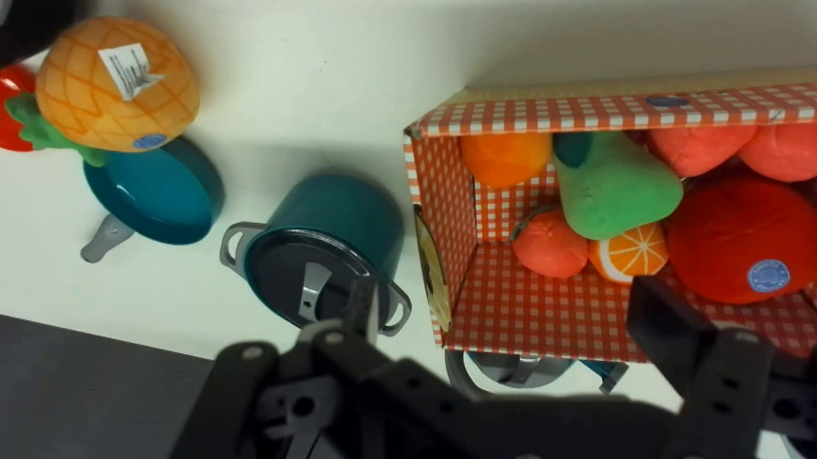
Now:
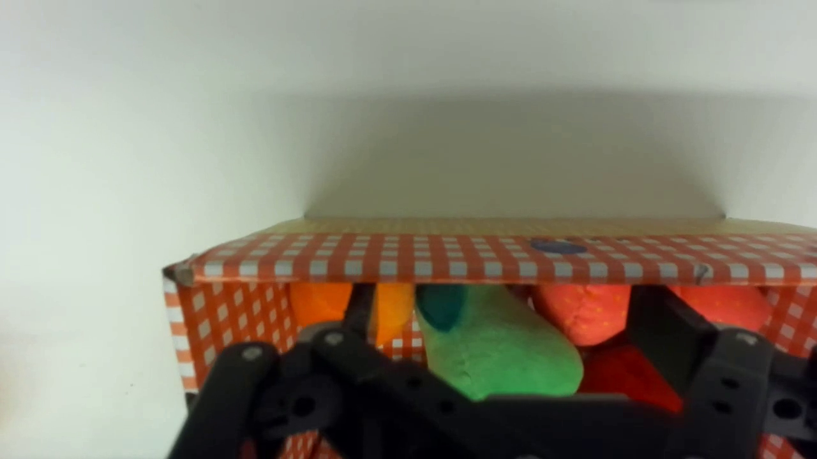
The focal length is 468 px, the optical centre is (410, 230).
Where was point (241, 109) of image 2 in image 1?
out of view
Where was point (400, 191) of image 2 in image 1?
out of view
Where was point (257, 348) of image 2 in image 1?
on the gripper
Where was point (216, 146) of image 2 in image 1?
out of view
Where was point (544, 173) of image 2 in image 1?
out of view
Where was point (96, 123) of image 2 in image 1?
out of view
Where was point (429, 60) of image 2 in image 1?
out of view
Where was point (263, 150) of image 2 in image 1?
out of view
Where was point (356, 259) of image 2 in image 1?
moved
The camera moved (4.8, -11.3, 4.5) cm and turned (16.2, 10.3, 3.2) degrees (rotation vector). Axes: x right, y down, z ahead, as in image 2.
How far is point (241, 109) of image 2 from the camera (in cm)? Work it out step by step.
Match in image 1: out of view, so can't triangulate
Depth ≈ 21.7 cm
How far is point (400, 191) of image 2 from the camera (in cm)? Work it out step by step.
Match in image 1: out of view, so can't triangulate
Depth ≈ 23.3 cm
